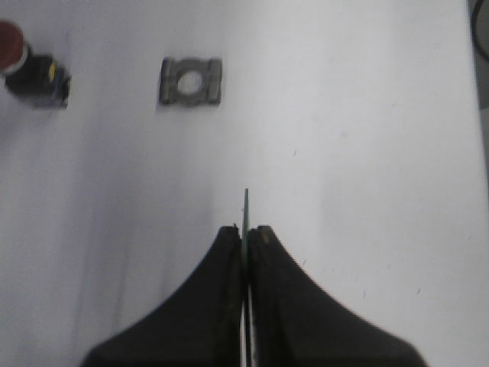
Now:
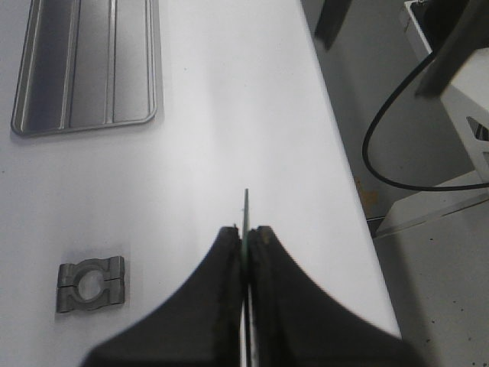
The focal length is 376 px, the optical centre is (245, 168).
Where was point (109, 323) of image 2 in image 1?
[205, 120]
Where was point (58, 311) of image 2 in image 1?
[160, 101]
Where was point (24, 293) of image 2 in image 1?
[128, 83]
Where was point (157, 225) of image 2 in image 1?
[256, 40]
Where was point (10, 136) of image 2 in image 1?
out of view
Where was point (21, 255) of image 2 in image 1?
[125, 49]
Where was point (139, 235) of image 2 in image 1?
[237, 47]
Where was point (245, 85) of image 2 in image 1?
out of view
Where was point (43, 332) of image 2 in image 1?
[145, 119]
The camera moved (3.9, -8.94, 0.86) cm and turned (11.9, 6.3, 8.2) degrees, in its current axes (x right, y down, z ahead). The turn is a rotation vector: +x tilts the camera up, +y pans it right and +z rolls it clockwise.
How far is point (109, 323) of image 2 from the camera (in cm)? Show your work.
Same point in image 1: (205, 120)
Lens distortion: small
Without the rotation = (205, 120) rotated by (-11.9, -6.3, -8.2) degrees = (162, 207)
Disparity in y = 207 - 323 = -116 px
Pixels from centre = 207 - 168 = 39 px
Depth = (focal length * move down - pixels from centre * move ahead) / disparity = (376 * (-8.94) - 39 * 0.86) / (-116) = (-3361.44 - 33.54) / (-116) = -3394.98 / (-116) = 29.3 cm
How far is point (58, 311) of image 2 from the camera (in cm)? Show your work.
Same point in image 1: (160, 101)
Lens distortion: small
Without the rotation = (160, 101) rotated by (-11.9, -6.3, -8.2) degrees = (113, 195)
Disparity in y = 195 - 311 = -116 px
Pixels from centre = 195 - 168 = 27 px
Depth = (focal length * move down - pixels from centre * move ahead) / disparity = (376 * (-8.94) - 27 * 0.86) / (-116) = (-3361.44 - 23.22) / (-116) = -3384.66 / (-116) = 29.2 cm
